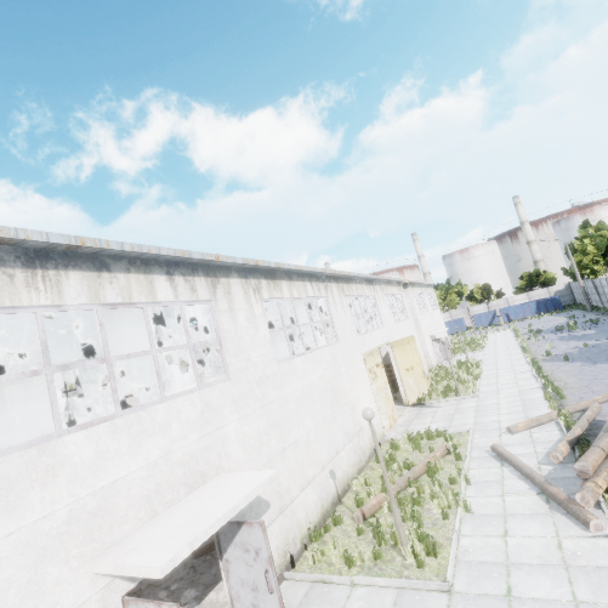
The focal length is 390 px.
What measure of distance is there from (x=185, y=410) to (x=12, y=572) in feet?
12.2

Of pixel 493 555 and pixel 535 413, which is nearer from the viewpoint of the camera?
pixel 493 555

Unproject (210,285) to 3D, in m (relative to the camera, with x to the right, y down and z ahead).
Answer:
(-2.48, -0.47, 10.00)

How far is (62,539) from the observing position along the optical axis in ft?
17.6

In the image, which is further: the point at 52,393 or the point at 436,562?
the point at 436,562

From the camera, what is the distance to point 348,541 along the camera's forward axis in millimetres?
10573

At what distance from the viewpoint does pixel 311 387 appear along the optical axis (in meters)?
13.5

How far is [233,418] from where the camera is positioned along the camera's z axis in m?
9.41

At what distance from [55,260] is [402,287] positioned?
29.2 m

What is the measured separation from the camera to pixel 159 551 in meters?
5.44

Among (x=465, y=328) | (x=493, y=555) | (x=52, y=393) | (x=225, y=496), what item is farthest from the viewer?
(x=465, y=328)

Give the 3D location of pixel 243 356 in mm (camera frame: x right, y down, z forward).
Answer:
(-1684, 1417, 10458)

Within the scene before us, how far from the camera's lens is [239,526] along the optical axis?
7.76m

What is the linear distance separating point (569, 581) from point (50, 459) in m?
9.22

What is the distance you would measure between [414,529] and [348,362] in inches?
317

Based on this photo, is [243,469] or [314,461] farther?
[314,461]

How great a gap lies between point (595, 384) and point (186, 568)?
19456 mm

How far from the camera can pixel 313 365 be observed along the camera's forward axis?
46.3ft

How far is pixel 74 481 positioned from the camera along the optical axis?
571cm

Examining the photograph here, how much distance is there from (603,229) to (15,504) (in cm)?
6457

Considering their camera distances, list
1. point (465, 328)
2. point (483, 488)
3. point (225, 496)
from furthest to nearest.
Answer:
point (465, 328) > point (483, 488) > point (225, 496)

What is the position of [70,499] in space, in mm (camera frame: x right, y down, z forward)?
(-3497, 2924, 5602)

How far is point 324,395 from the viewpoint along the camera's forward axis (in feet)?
46.8
